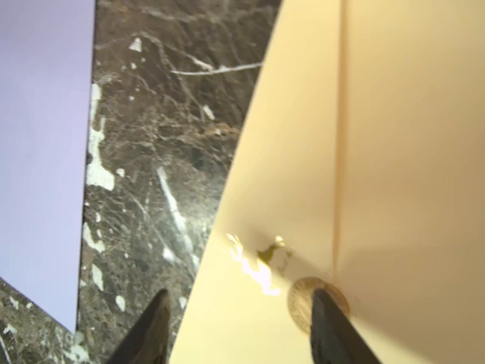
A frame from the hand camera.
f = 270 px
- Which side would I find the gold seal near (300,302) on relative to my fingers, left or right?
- right
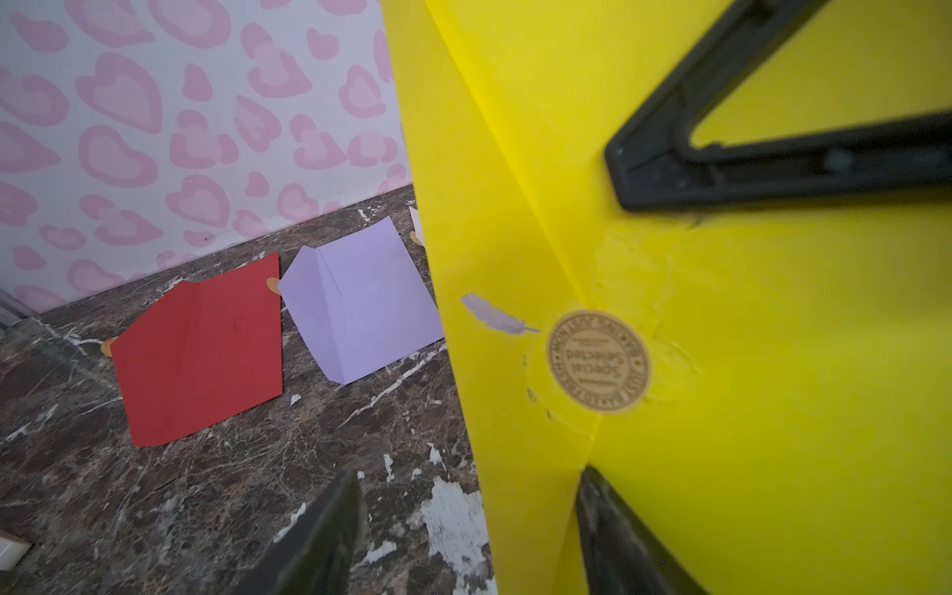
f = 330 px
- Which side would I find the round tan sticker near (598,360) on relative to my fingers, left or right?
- right
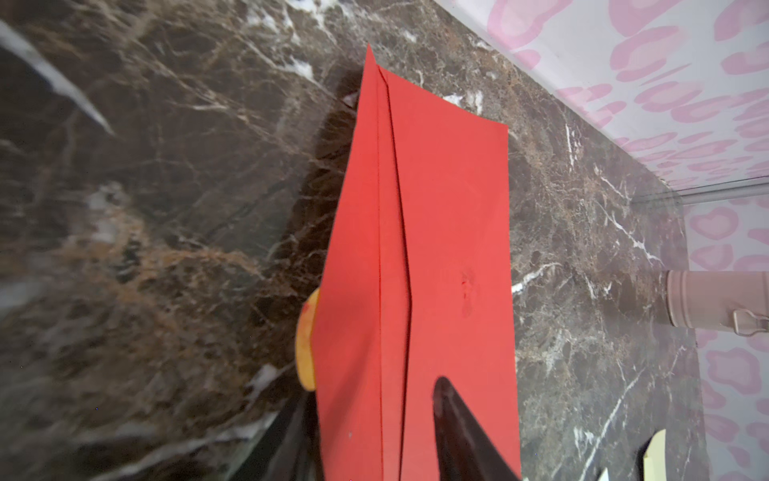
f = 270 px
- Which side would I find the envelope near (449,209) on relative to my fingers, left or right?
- right
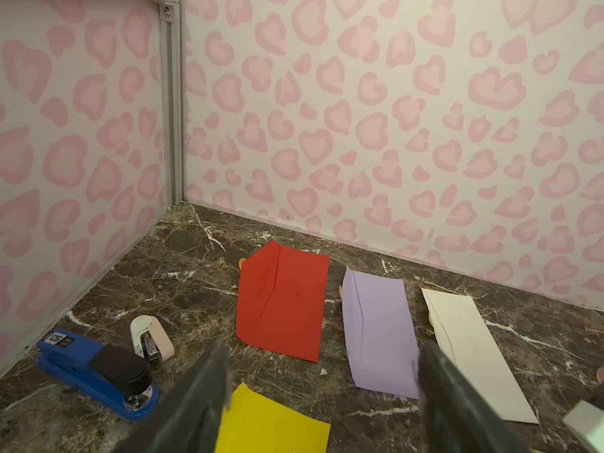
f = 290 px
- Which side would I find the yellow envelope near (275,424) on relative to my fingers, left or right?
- left
